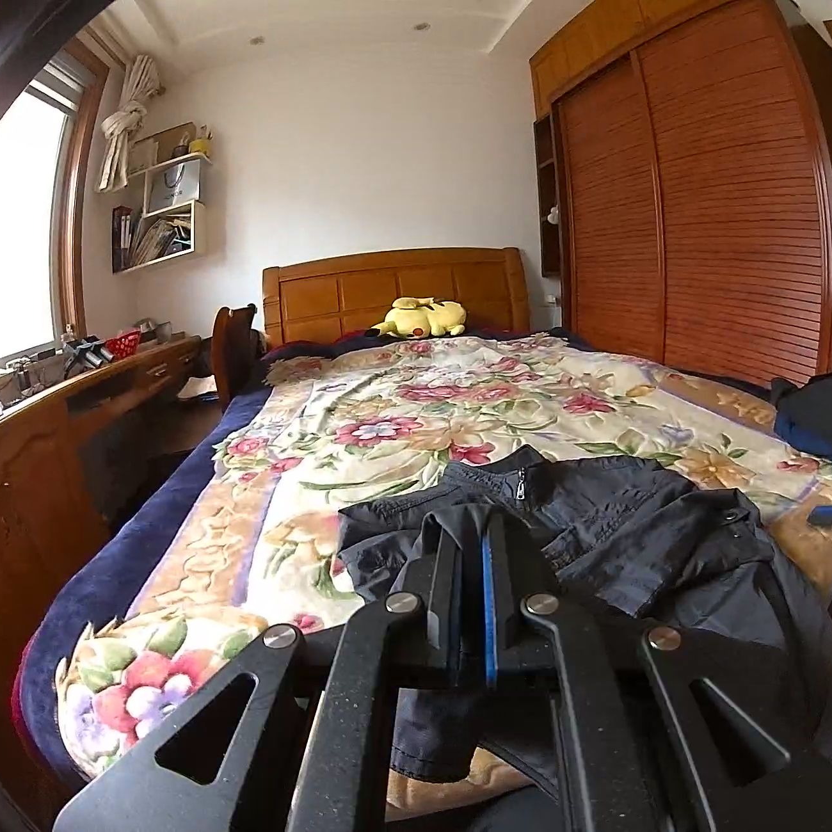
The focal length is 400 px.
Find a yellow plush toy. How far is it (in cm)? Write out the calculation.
Position in the image: (413, 316)
Edges: (385, 318), (465, 318)
Size in the image = 465 − 385 = 80 px
Real size ≈ 38.0 cm
Distance from the camera = focal length × real size ÷ size in the image = 400 × 38.0 ÷ 80 = 190.0 cm
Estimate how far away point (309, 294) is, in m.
1.807
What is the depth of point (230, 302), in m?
1.752
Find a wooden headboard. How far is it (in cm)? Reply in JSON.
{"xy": [317, 301], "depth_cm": 182.3}
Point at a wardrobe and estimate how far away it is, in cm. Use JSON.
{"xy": [705, 203], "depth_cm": 94.5}
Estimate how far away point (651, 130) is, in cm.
103.5
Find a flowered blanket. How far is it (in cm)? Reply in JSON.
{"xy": [360, 425], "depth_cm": 91.2}
